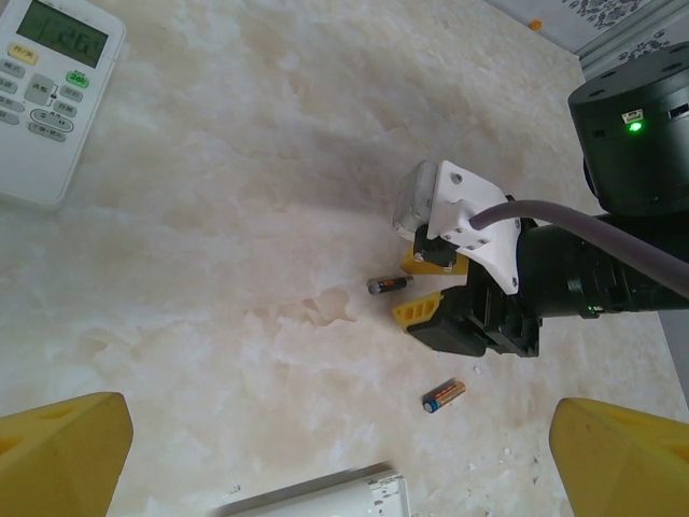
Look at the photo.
Relative to the gripper, the display remote at (48, 97) is on the left.
The approach depth from the fingertips to the display remote at (48, 97) is about 17 cm.
In the wrist camera image, pointing straight at the display remote at (48, 97) requires the gripper to move up.
